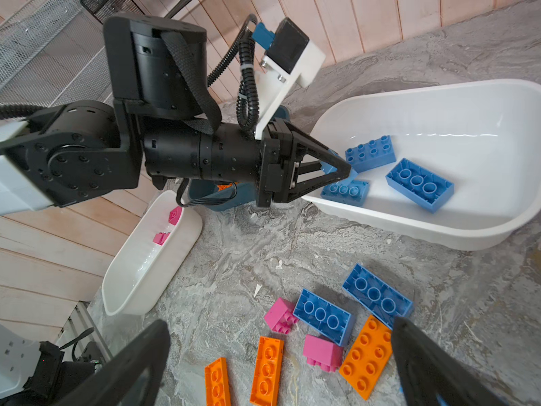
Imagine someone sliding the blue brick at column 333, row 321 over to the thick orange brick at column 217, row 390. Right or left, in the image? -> left
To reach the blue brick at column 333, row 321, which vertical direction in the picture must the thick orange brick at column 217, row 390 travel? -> up
